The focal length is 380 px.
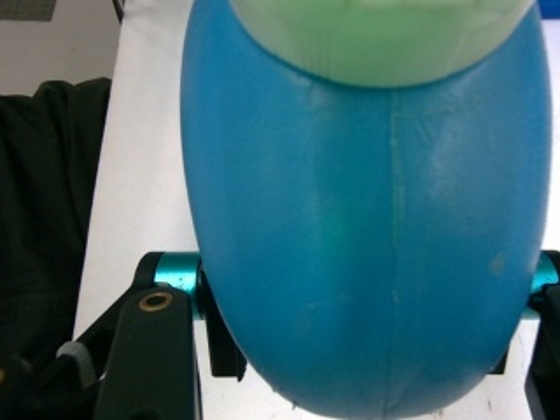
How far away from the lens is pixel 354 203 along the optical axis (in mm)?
45

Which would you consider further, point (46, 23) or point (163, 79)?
point (46, 23)

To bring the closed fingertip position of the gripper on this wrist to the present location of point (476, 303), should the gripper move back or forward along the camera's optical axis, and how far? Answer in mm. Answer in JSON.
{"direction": "back", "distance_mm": 60}

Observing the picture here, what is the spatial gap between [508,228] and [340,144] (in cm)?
2.6

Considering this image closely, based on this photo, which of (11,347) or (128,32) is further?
(128,32)

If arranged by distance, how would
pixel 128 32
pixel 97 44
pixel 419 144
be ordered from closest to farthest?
1. pixel 419 144
2. pixel 128 32
3. pixel 97 44

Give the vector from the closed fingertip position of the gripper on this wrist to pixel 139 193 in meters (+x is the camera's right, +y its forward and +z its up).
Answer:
(-0.121, 0.181, 0.019)

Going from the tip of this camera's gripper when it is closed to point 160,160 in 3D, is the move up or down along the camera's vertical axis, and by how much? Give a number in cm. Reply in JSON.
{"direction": "up", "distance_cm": 4.5}

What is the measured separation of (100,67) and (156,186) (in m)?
1.004

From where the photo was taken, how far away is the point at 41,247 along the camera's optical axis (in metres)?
0.296

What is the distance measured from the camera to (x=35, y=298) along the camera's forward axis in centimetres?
28.4

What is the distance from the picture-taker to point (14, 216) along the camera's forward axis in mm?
297

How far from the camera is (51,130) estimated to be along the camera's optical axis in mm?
328

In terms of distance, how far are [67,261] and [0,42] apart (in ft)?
4.021

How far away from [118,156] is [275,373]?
0.283 m

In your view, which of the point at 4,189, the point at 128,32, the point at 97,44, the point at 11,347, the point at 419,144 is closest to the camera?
the point at 419,144

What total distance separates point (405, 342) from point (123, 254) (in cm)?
26.3

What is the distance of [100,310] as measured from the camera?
0.889ft

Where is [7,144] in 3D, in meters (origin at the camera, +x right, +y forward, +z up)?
(-0.217, 0.316, 0.053)

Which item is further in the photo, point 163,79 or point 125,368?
point 163,79

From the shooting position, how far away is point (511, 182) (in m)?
0.047

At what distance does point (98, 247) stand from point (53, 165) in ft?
0.291

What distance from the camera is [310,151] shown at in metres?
0.045

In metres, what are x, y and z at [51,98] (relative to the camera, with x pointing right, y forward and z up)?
(-0.199, 0.344, 0.097)

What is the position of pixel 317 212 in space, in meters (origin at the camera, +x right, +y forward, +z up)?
(0.005, 0.046, 0.000)

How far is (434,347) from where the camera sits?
2.08 inches

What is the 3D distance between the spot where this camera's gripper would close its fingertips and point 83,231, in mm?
259
